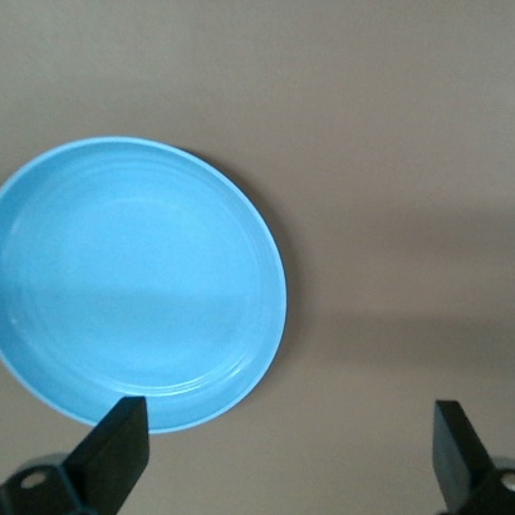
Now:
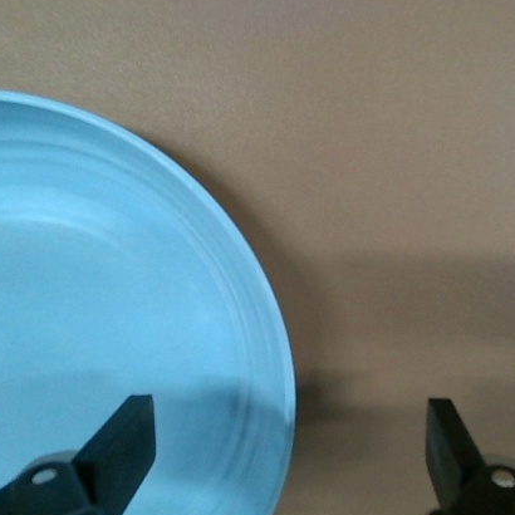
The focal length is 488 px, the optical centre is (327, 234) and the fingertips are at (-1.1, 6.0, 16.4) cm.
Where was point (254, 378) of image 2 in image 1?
[265, 293]
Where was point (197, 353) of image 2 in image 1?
[234, 279]
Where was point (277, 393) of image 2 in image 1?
[277, 300]
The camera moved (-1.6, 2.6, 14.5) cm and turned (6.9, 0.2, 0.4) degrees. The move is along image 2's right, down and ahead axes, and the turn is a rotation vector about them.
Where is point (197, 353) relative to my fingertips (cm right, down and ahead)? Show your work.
Match in image 1: (234, 279)
Lens distortion: small
With the camera's turn undone = (234, 279) rotated by (-6.9, -0.2, -0.4) degrees = (231, 340)
Disparity in x = 231 - 197 = 34 px
Pixels from centre = 231 - 327 = -96 px
Depth = (focal length * move right - pixels from centre * move ahead) / disparity = (488 * (-1.6) - (-96) * 14.5) / 34 = (-780.8 - (-1392)) / 34 = 611.2 / 34 = 18.0 cm
Right of the camera = (x - centre x) * depth / focal length = (197 - 327) * 18.0 / 488 = -4.8 cm
Down from the camera = (y - centre y) * depth / focal length = (353 - 234) * 18.0 / 488 = 4.4 cm
From the fingertips = (right, down, depth) - fingertips = (-4.8, 4.4, 18.0) - (-1.1, 6.0, 16.4) = (-3.7, -1.6, 1.6) cm
Between the fingers? no
